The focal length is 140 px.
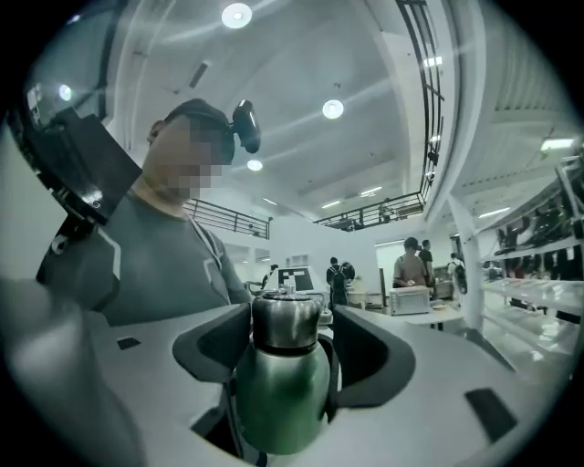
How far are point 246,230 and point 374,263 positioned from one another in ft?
17.177

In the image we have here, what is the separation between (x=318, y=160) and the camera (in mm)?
4735

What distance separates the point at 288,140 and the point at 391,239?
4735 mm

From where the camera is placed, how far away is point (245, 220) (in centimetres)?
611.0

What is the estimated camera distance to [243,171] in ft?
16.160

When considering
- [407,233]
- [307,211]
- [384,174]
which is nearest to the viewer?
[407,233]

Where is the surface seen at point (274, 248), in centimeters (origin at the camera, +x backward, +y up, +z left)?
(-515.6, -39.8, 68.0)

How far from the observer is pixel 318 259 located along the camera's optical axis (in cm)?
402.9

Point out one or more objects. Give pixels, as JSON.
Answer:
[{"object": "lid", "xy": [286, 318]}]

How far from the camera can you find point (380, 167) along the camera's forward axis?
4893 mm

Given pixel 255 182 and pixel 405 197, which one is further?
pixel 255 182

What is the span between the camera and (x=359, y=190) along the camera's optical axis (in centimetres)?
649.5

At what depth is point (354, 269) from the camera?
11.120 ft

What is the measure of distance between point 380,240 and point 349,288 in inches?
91.38

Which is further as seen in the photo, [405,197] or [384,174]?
[384,174]

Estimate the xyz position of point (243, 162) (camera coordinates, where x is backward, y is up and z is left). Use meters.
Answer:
(-4.481, 2.737, 1.779)

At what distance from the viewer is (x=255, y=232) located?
6352mm

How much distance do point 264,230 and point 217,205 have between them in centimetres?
234.3
